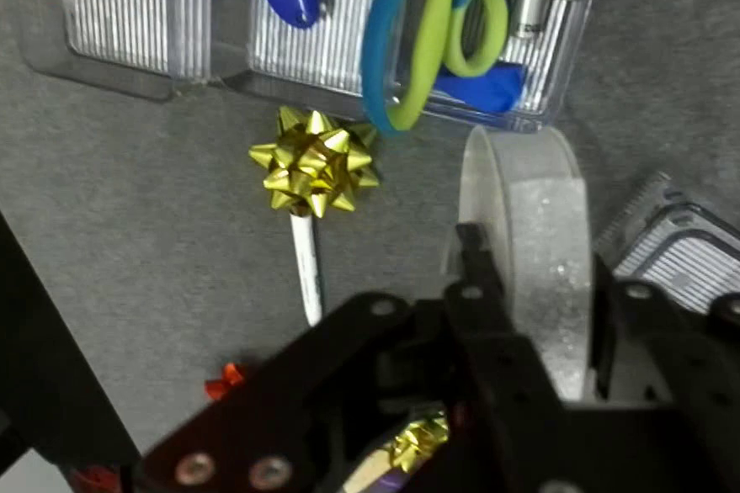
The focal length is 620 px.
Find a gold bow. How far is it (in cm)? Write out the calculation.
Position in the image: (315, 161)
Edge pixels: (249, 155), (378, 173)
Span in pixels = √((378 - 249)² + (173 - 155)²) = 130 px
True span ≈ 7.5 cm
Distance from the camera = focal length · true span / span in pixels = 620 · 7.5 / 130 = 35.8 cm
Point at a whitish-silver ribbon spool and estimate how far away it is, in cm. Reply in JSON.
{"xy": [544, 230], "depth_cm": 14.2}
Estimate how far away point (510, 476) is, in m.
0.071
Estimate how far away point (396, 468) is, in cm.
42.1
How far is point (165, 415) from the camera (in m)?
0.503
